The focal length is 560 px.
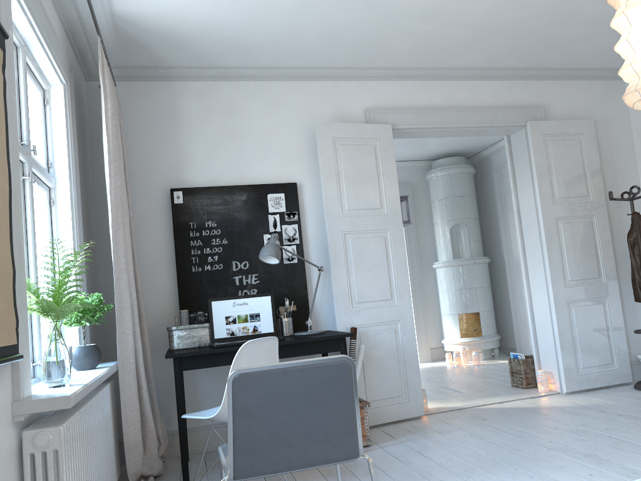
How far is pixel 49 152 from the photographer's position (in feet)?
10.1

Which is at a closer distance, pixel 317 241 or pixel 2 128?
pixel 2 128

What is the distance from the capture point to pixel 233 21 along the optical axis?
3.57 metres

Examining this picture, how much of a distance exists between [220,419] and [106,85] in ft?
6.58

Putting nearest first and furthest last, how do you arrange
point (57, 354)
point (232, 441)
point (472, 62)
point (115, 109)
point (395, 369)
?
point (232, 441), point (57, 354), point (115, 109), point (395, 369), point (472, 62)

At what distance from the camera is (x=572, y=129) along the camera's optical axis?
4916 millimetres

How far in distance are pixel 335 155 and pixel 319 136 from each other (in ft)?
0.61

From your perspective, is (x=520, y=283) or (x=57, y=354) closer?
(x=57, y=354)

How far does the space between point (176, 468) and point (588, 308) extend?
355 centimetres

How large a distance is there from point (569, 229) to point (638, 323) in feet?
3.58

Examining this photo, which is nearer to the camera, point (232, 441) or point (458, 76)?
point (232, 441)

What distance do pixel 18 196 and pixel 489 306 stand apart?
6.32 meters

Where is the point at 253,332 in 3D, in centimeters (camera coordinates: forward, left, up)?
(377, 45, -56)

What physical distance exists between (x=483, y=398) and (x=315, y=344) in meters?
2.06

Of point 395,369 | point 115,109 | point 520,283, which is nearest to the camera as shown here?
point 115,109

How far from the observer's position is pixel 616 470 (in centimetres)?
275

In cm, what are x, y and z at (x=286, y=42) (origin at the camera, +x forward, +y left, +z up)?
(394, 24, 147)

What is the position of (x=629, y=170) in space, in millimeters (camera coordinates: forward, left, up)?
(5113, -2846, 737)

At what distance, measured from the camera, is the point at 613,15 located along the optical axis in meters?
4.02

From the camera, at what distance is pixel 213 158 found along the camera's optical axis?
13.8ft

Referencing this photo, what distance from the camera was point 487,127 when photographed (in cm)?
482

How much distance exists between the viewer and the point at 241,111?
14.2ft

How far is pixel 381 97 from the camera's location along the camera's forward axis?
4.61 meters
